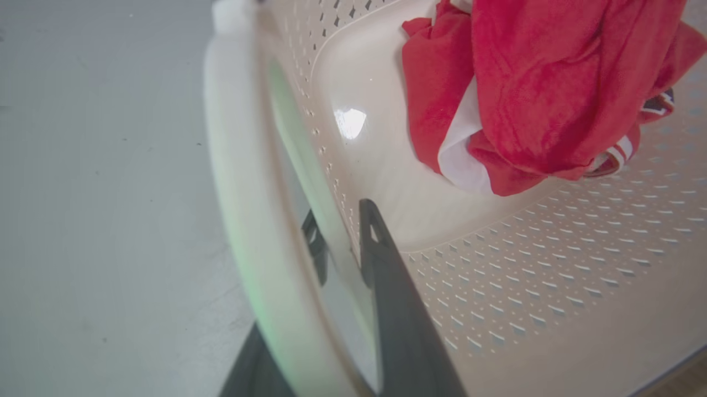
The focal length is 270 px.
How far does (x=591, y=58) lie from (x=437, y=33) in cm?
10.5

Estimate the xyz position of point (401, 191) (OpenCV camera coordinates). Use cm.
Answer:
(4.6, 0.1, 25.6)

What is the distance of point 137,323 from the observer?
21.6 cm

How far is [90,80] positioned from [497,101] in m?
0.297

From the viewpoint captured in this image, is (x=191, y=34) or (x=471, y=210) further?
(x=471, y=210)

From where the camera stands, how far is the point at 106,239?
0.208 m

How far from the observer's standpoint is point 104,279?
208 millimetres

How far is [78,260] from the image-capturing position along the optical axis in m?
0.199

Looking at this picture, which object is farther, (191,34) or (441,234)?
(441,234)

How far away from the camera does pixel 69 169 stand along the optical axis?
0.652ft

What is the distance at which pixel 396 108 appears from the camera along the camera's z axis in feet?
0.797

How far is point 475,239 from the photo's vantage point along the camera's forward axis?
25.9 cm

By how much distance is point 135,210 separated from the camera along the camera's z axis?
0.688ft

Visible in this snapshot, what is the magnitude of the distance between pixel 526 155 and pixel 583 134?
3.7 cm

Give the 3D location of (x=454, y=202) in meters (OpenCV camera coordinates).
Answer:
(0.099, 0.011, 0.264)

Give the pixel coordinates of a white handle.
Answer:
(231, 165)

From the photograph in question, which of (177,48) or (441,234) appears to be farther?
(441,234)

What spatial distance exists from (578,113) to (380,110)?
0.145m
